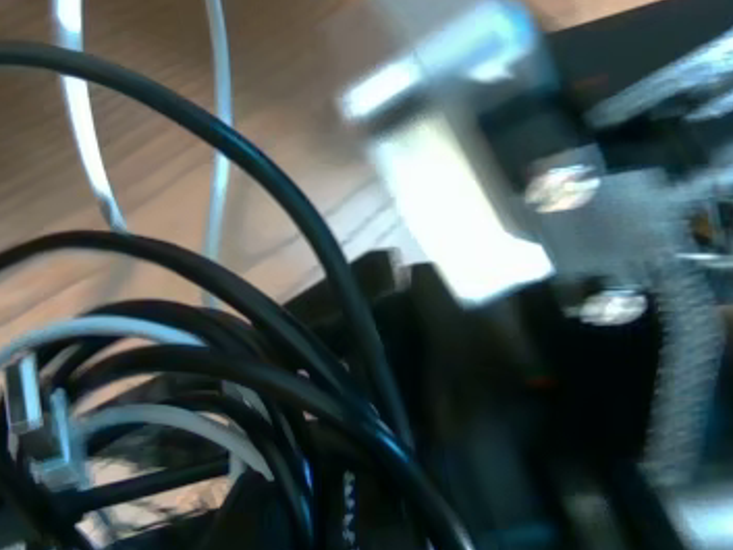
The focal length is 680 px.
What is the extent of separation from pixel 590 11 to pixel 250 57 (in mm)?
540

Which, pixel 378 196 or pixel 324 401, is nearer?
pixel 324 401

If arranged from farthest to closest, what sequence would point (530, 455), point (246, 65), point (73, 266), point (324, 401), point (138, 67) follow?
point (246, 65) → point (138, 67) → point (73, 266) → point (530, 455) → point (324, 401)

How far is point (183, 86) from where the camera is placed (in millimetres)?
286

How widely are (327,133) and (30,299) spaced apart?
0.195 metres

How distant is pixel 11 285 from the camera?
0.222m

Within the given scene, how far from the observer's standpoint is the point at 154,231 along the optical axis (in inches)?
10.73

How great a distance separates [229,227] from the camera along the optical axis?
309 millimetres

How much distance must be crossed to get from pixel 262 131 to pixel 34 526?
0.249 metres

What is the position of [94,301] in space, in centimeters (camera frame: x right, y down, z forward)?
(-10.4, 1.0, 24.9)

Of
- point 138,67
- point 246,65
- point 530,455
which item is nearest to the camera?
point 530,455

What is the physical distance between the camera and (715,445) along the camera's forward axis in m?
0.120

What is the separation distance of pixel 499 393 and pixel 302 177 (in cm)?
25.2

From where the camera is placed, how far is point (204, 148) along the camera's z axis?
0.297 m

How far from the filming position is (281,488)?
89mm

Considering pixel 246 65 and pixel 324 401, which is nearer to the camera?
pixel 324 401

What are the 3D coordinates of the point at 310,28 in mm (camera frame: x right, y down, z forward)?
(-31, -133, 360)

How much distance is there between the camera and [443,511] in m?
0.090

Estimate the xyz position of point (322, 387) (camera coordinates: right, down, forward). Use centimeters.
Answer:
(-0.6, 1.6, 9.5)

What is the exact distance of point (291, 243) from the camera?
0.348m

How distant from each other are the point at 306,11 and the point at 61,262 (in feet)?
0.647

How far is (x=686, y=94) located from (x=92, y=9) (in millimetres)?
220

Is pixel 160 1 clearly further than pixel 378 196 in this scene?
No
